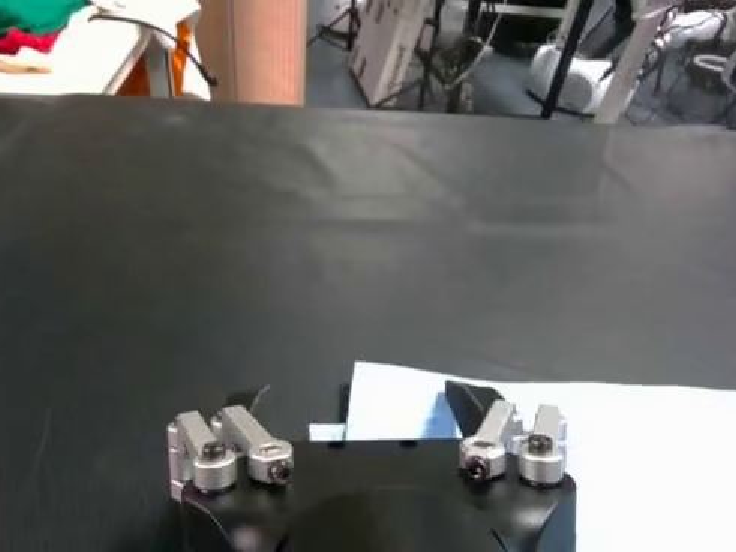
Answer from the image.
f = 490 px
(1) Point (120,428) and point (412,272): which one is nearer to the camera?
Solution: I'd say point (120,428).
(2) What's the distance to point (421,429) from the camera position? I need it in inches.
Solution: 9.2 inches or so.
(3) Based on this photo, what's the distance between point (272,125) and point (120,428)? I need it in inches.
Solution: 12.2 inches
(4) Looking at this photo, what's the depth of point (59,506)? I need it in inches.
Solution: Somewhere near 7.2 inches.
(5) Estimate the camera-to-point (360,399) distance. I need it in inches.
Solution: Estimated at 9.1 inches.
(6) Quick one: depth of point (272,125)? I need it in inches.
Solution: 17.4 inches from the camera.
